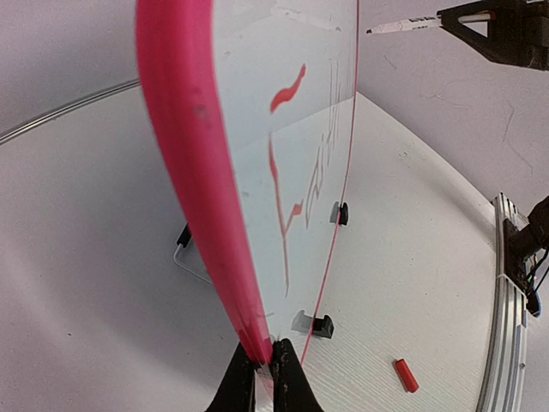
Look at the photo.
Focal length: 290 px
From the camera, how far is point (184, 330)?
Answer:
Roughly 23.5cm.
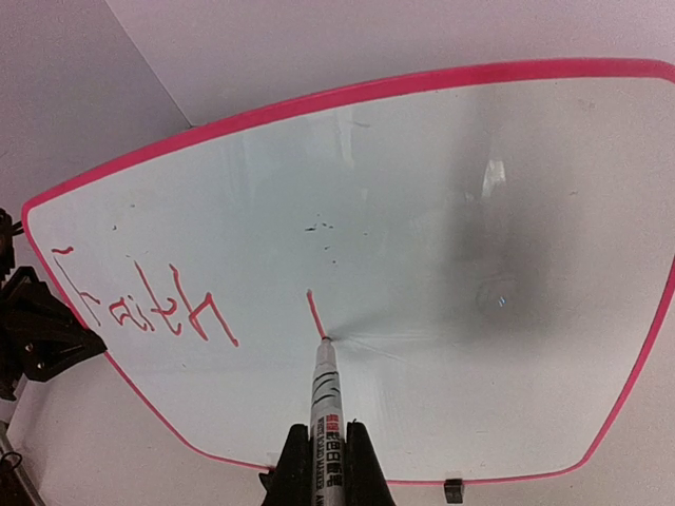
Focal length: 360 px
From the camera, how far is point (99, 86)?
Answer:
Roughly 53.3cm.
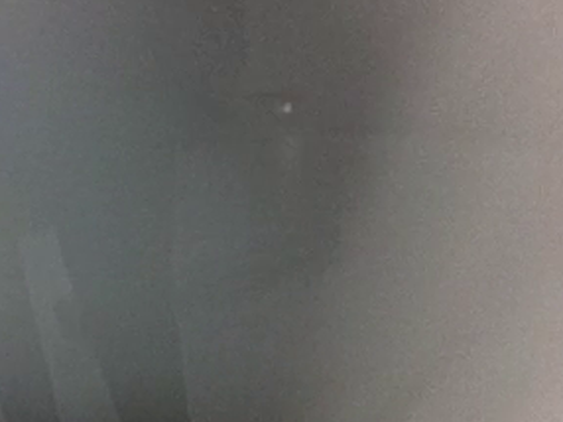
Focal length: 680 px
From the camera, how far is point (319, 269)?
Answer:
Roughly 10.5cm.
